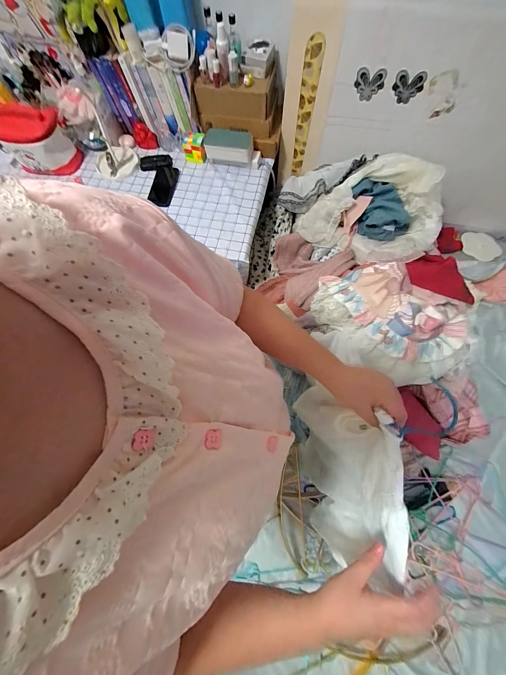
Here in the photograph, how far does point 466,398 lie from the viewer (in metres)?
0.723

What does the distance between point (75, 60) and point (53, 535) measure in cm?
124.2

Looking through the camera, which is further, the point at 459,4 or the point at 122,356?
the point at 459,4

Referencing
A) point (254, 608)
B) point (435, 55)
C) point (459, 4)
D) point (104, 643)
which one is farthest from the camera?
point (435, 55)

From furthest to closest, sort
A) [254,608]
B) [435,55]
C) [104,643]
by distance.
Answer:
[435,55] > [254,608] > [104,643]

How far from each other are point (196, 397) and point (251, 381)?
0.065 metres

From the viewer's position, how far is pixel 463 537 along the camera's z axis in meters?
0.689

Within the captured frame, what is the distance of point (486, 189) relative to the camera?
88.8cm

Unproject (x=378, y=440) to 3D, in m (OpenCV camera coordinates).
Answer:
(0.180, 0.148, 0.360)

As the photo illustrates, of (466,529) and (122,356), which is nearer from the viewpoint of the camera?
(122,356)

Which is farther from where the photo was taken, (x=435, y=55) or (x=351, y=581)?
(x=435, y=55)

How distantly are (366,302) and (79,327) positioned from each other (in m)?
0.684

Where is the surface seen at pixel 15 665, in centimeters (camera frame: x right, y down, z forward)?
(-10.7, 14.8, 11.4)

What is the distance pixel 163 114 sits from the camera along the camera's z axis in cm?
80.7

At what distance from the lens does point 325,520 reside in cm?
54.8

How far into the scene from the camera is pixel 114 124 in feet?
2.799

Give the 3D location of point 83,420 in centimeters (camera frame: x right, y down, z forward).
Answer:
(-11.4, 5.6, 16.9)

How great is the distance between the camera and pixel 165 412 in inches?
8.04

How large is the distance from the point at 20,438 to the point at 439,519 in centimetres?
101.8

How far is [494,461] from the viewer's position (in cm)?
77.3

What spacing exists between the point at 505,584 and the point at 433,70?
155.3cm

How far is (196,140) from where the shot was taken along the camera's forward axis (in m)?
0.805

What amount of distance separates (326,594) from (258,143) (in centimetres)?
108.7
